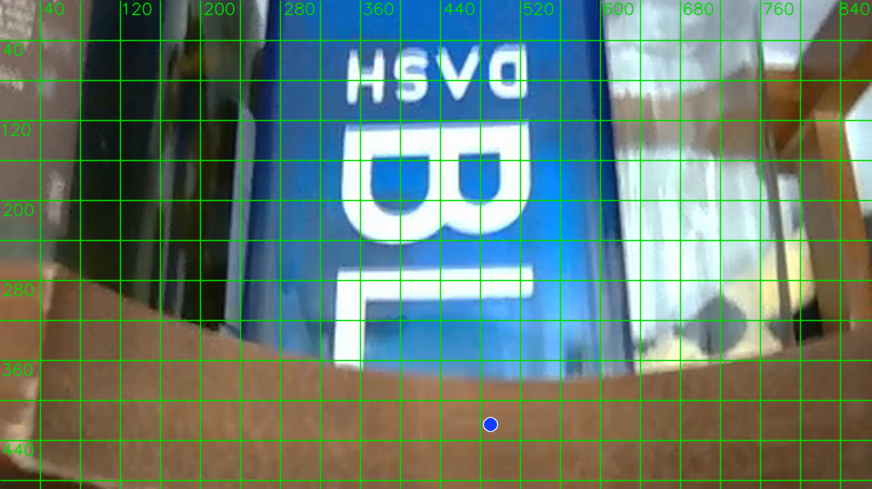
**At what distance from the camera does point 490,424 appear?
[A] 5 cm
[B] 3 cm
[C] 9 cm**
C

